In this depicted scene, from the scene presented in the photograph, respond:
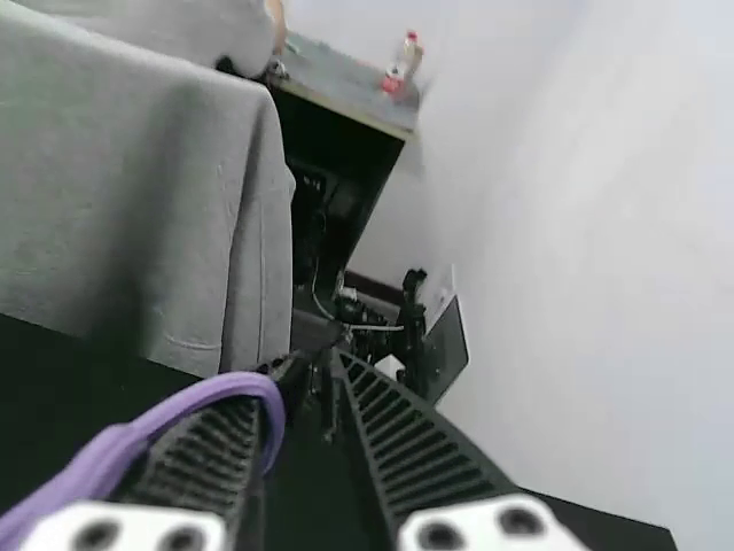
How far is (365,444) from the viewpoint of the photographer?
95 millimetres

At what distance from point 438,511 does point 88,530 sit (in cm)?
5.0

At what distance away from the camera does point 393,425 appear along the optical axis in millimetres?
99

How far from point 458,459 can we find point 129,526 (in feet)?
0.172

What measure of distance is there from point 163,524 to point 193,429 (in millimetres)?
23

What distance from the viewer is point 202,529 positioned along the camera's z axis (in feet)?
0.246

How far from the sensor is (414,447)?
0.093 metres

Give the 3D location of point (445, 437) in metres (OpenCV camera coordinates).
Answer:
(0.016, 0.030, 0.095)

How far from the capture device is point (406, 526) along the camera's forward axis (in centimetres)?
7.7

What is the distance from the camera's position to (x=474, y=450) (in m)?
0.092

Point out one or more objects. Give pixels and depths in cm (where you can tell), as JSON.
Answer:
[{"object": "white wall", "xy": [596, 229]}, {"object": "dark cabinet", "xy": [343, 148]}, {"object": "purple strap", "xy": [173, 418], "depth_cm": 9.9}]

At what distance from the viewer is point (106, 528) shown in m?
0.073

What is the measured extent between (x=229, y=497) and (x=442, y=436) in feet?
0.126

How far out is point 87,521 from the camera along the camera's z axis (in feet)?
0.240

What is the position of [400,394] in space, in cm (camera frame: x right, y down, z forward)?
(0.9, 2.6, 10.8)
